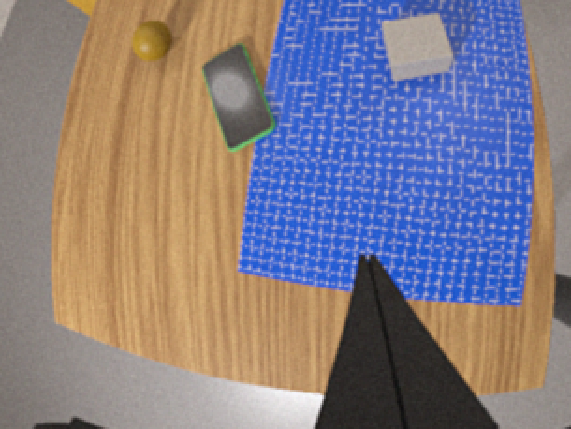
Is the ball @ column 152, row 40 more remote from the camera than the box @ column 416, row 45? yes
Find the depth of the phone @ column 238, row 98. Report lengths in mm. 422 mm
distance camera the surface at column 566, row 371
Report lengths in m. 0.969 m
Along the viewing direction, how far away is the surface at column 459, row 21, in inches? 13.3 in
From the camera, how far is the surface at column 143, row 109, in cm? 49.1 cm
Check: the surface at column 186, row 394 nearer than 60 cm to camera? no
